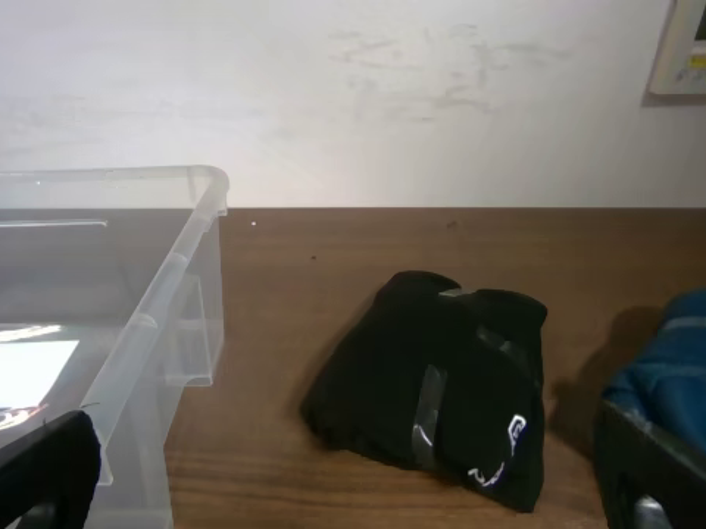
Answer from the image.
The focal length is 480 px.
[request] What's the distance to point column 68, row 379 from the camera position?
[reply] Somewhere near 334 millimetres.
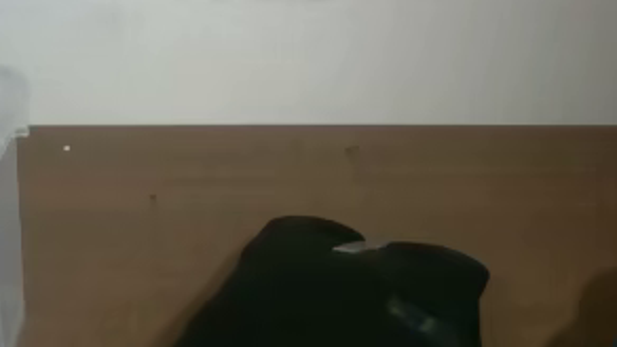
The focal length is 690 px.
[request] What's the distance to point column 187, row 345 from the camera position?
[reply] Somewhere near 310 millimetres.
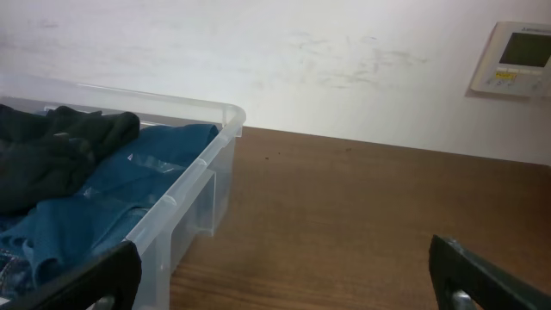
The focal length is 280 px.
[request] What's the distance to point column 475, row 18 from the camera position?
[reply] Somewhere near 505 millimetres.
